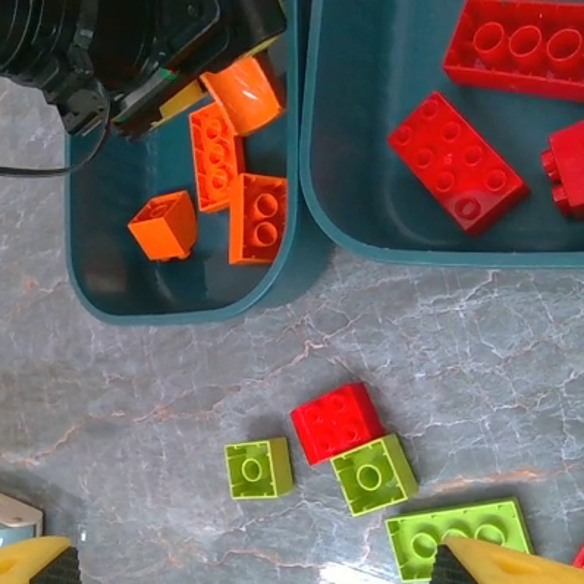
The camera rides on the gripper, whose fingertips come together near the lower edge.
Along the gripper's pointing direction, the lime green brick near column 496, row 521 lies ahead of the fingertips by 0.133 meters.
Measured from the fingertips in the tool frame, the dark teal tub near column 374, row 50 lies 0.062 meters to the right, 0.082 meters up and 0.262 meters forward.
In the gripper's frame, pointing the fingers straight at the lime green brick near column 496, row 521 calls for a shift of 0.112 meters to the right and 0.115 meters down.
